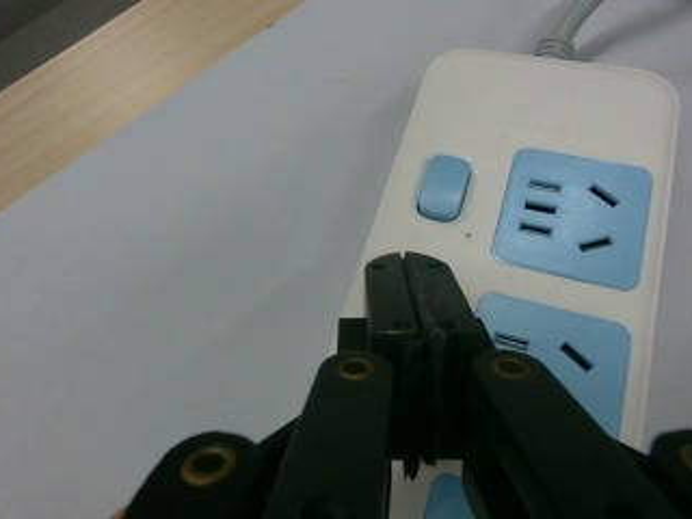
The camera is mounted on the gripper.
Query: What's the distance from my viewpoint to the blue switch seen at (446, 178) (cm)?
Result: 12.6 cm
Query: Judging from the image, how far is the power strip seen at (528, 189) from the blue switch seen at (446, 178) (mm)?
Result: 21 mm
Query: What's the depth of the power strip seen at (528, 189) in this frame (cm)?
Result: 12.3 cm
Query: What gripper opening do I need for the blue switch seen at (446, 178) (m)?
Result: 0.012 m
